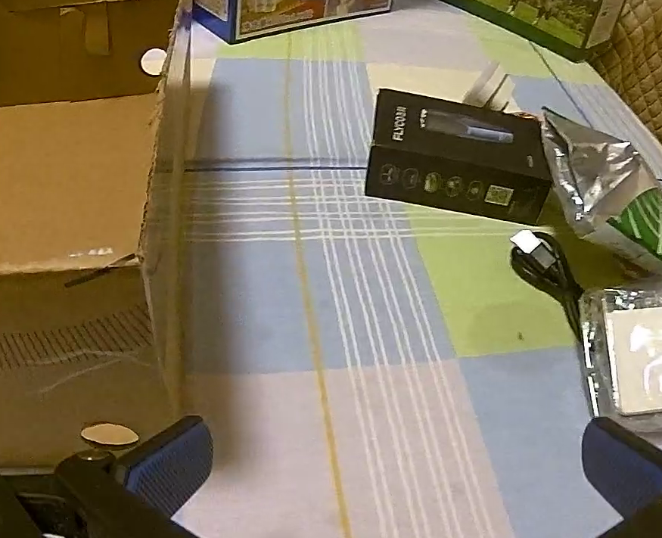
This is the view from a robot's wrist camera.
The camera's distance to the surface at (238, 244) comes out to 13.7 inches.
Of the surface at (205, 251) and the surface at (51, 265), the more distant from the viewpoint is the surface at (205, 251).
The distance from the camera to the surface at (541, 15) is 24.1 inches.
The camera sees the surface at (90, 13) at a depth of 15.2 inches.
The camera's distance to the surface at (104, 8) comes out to 15.2 inches.
